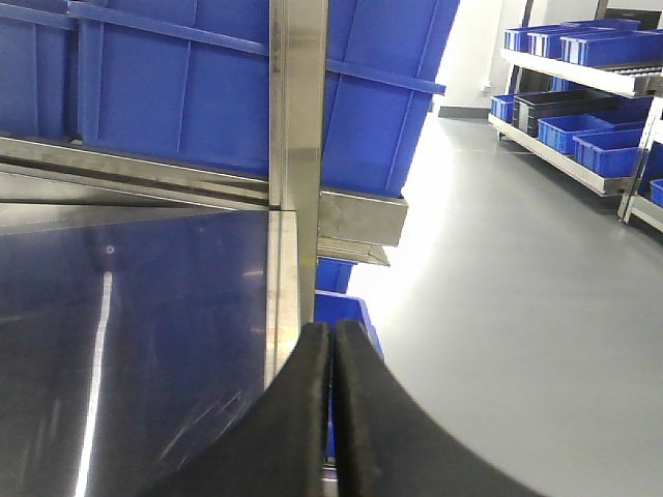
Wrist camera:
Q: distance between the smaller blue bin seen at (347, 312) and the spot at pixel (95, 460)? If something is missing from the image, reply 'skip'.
0.96 meters
